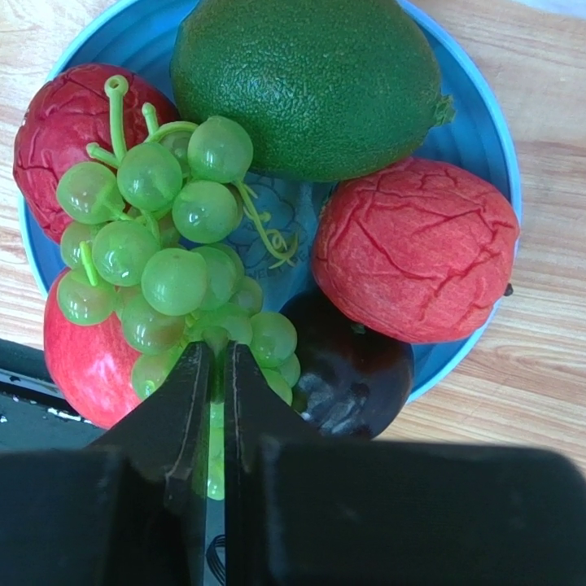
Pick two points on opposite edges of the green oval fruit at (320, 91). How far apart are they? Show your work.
Actual size ≈ 7.9 cm
Edges: (172, 91), (441, 91)
Apparent size = 441 − 172 = 269 px
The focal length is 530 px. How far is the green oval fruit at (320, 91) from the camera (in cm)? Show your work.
Distance = focal length × actual size ÷ apparent size = 530 × 7.9 ÷ 269 = 15.6 cm
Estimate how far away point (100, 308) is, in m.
0.157
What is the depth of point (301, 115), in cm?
14.6
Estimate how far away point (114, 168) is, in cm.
15.9
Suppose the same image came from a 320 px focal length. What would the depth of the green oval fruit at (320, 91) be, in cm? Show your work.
Distance = focal length × actual size ÷ apparent size = 320 × 7.9 ÷ 269 = 9.4 cm
